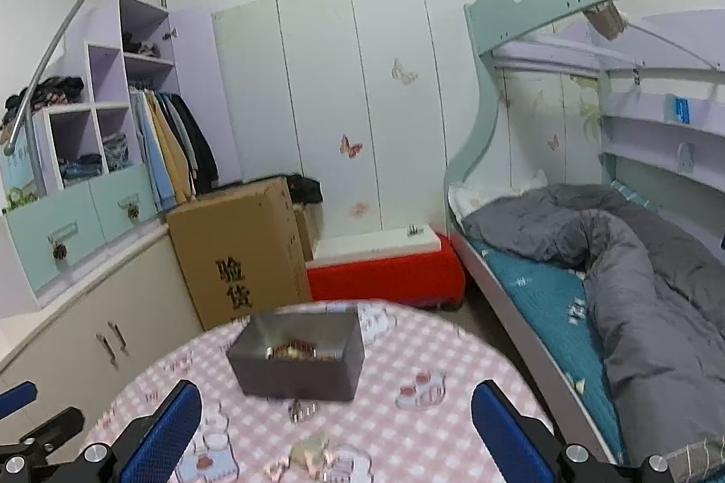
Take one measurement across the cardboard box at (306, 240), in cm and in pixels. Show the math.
Actual span ≈ 28.7 cm
Edges: (306, 205), (306, 261)
Span in the image = 261 − 205 = 56 px
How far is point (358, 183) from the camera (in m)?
1.778
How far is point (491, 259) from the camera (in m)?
1.257
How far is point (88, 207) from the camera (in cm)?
87.9
